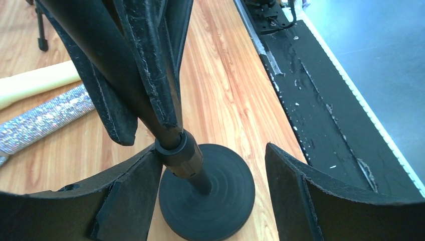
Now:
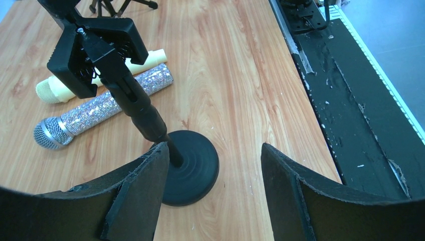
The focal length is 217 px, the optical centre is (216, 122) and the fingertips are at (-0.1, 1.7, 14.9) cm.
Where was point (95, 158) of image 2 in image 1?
[40, 181]
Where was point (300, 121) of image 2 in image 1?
[272, 124]
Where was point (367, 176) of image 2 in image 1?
[339, 177]
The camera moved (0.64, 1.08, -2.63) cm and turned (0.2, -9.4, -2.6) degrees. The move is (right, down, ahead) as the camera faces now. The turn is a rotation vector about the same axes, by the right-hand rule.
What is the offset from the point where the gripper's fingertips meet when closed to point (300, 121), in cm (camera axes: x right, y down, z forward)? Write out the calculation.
In image 1: (272, 124)
Lens distortion: small
With the camera's turn undone = (272, 124) rotated by (-0.2, 9.4, 2.6) degrees = (312, 128)
Shift in x = 312 - 300 = 12 px
Pixels from centre = 312 - 216 = 96 px
Depth = (focal length * move right - pixels from centre * move ahead) / shift = (217 * 0.64 - 96 * (-2.63)) / 12 = (138.88 - (-252.48)) / 12 = 391.36 / 12 = 32.6 cm
Right of the camera = (x - centre x) * depth / focal length = (300 - 216) * 32.6 / 217 = 12.6 cm
Down from the camera = (y - centre y) * depth / focal length = (121 - 122) * 32.6 / 217 = -0.2 cm
Offset = (right, down, depth) - fingertips = (12.6, -0.2, 32.6) - (-0.1, 1.7, 14.9) = (12.7, -1.9, 17.7) cm
Is that point where the fingertips would close? no
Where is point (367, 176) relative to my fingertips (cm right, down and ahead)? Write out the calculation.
In image 1: (339, 177)
Lens distortion: small
With the camera's turn undone = (339, 177) rotated by (-0.2, 9.4, 2.6) degrees = (388, 191)
Shift in x = 388 - 367 = 21 px
Pixels from centre = 388 - 216 = 172 px
Depth = (focal length * move right - pixels from centre * move ahead) / shift = (217 * 0.64 - 172 * (-2.63)) / 21 = (138.88 - (-452.36)) / 21 = 591.24 / 21 = 28.2 cm
Right of the camera ≈ 19.9 cm
Down from the camera ≈ 7.1 cm
Offset = (right, down, depth) - fingertips = (19.9, 7.1, 28.2) - (-0.1, 1.7, 14.9) = (20.0, 5.4, 13.3) cm
Is that point where the fingertips would close? no
